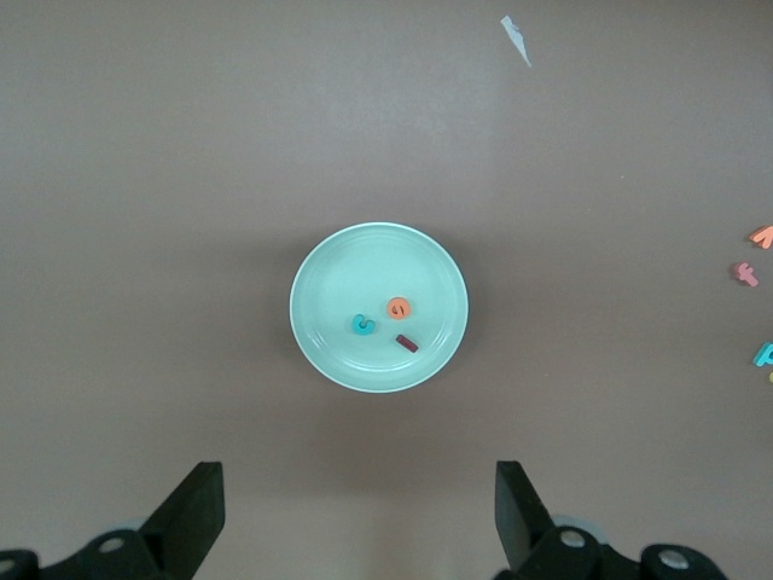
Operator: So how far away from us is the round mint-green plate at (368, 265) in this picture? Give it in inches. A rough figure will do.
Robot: 21 inches or so.
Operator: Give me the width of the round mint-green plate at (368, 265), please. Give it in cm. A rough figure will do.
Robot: 20 centimeters or so.
